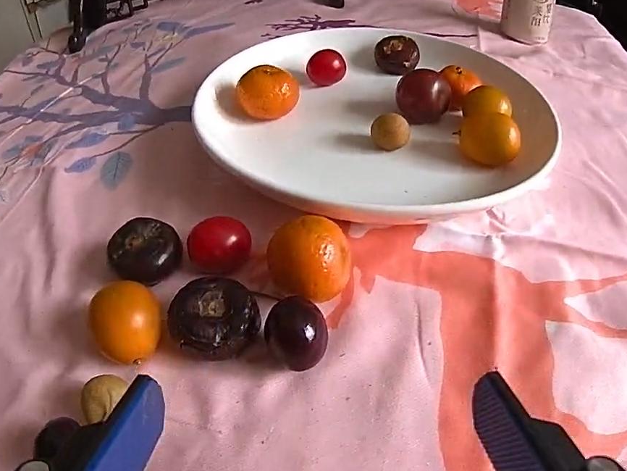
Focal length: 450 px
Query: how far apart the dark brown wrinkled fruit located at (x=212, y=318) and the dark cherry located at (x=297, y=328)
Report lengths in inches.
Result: 1.5 in
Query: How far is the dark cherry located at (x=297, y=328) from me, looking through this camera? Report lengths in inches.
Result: 7.0 in
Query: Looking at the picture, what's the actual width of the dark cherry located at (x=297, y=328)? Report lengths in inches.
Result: 1.0 in
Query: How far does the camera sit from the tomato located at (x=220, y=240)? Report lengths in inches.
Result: 8.5 in
